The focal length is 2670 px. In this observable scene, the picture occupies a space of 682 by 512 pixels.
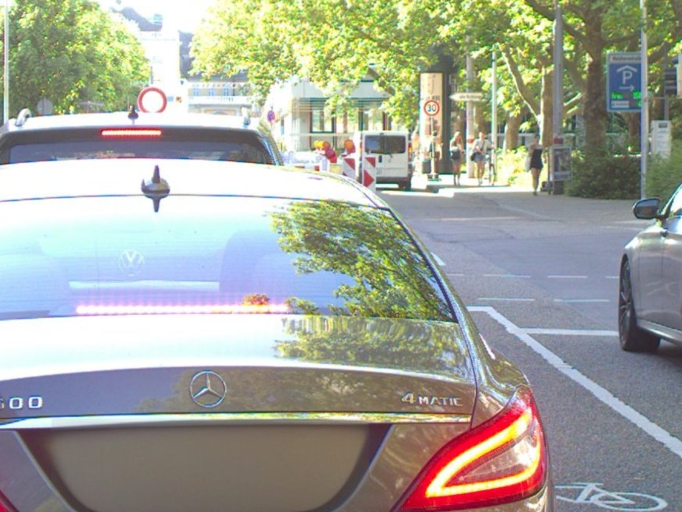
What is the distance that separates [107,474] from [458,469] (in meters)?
0.76

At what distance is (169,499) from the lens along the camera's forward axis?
5709mm

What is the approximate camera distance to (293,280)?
252 inches

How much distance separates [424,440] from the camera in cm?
588

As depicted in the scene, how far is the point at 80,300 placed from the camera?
657cm

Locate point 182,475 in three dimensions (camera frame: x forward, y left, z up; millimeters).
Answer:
(5669, 336, -462)

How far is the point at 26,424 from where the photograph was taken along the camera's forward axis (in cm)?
567

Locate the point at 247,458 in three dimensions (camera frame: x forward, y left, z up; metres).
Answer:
(5.72, 0.20, -0.43)

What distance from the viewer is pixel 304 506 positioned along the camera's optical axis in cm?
584

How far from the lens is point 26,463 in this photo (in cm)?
568

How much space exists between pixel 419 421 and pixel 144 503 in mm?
621

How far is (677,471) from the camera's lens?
40.2 ft

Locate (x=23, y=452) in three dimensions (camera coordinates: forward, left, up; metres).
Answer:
(5.63, 0.67, -0.41)

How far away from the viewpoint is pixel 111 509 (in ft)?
18.6
